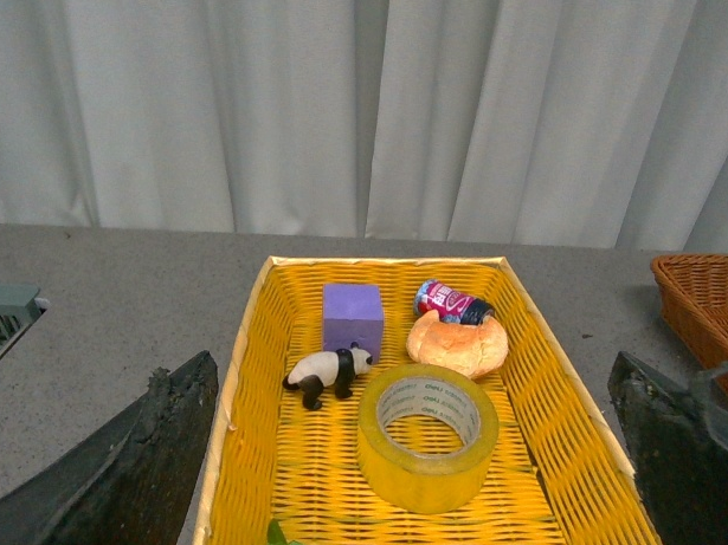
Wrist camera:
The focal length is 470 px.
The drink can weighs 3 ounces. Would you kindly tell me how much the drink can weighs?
The drink can weighs 3 ounces.
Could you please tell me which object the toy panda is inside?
The yellow basket
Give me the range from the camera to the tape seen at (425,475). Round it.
0.33 metres.
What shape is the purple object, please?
The purple object is shaped like a cube.
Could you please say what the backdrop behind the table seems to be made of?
It seems to be made of light grey fabric, like a curtain.
